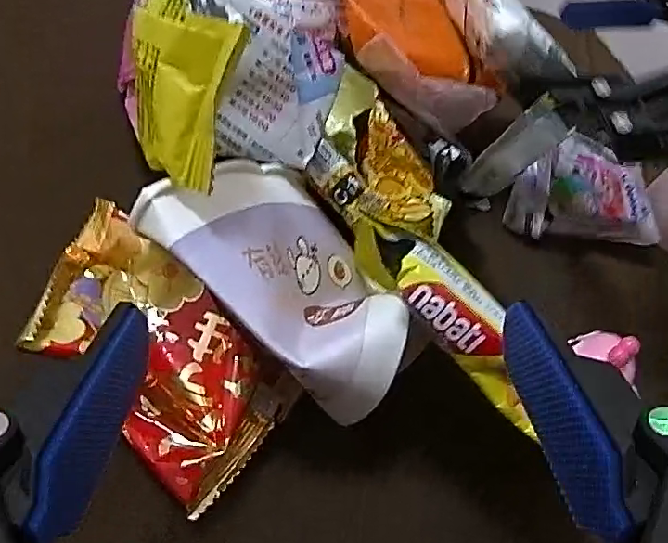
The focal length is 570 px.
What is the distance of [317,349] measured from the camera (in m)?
0.15

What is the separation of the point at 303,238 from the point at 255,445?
69mm

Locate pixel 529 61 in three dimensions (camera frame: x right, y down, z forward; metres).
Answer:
(0.088, -0.090, 0.230)

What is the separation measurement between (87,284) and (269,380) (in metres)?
0.06

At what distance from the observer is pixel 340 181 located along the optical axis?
208 millimetres

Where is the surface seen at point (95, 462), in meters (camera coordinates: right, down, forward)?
(-0.039, 0.034, 0.087)

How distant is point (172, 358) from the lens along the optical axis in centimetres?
15.7

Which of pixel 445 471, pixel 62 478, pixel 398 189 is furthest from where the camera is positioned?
pixel 398 189

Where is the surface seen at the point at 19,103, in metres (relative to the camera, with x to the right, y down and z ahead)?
(-0.132, -0.065, 0.204)

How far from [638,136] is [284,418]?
0.541 feet

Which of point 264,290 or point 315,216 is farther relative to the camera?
point 315,216

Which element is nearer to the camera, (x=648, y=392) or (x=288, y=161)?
(x=288, y=161)

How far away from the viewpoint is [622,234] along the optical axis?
28.6cm

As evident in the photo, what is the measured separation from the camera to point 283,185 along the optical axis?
19.3cm

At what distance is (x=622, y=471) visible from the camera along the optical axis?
67mm

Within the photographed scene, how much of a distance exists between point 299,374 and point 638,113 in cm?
16.4

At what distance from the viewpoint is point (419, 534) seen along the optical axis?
0.17 meters

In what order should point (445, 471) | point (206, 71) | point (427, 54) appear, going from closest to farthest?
point (206, 71)
point (445, 471)
point (427, 54)

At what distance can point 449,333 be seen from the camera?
0.485 feet

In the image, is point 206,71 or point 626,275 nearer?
point 206,71

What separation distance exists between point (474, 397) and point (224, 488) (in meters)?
0.10

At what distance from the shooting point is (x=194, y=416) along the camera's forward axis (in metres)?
0.15

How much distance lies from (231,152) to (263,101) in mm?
21
